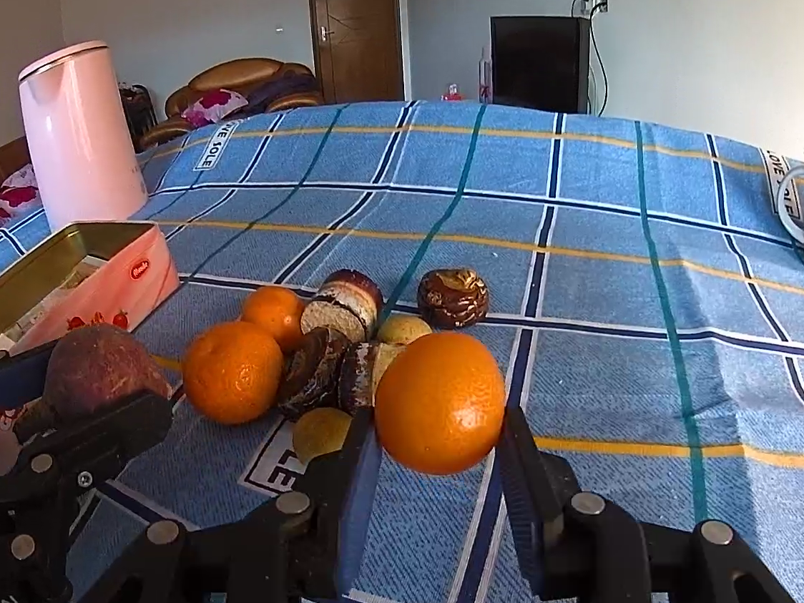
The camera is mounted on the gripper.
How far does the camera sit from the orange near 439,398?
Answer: About 10.4 centimetres.
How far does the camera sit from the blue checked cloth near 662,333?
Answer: About 21.2 centimetres.
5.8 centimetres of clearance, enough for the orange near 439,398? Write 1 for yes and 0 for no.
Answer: 1
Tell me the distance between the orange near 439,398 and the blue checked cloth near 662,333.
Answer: ~16.1 centimetres
